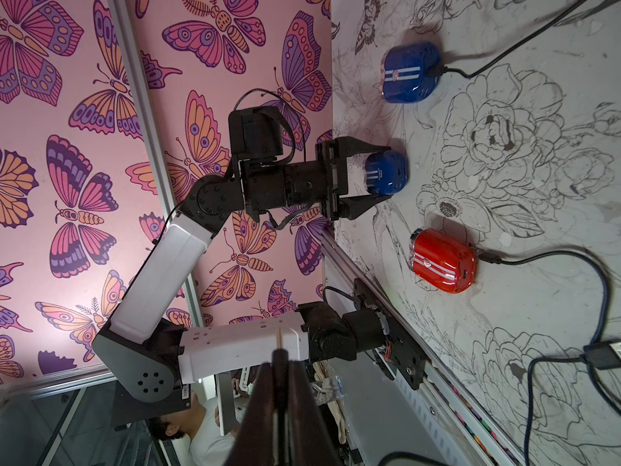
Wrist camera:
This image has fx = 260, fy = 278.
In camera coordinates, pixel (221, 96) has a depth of 0.560 meters.
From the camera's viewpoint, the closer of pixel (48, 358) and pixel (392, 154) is pixel (392, 154).
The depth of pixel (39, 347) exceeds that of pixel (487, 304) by 0.350 meters.
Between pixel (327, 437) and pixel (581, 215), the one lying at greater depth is pixel (581, 215).
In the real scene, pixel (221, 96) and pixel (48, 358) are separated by 0.819 meters, point to point.
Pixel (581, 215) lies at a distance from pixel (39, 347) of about 1.068 meters.
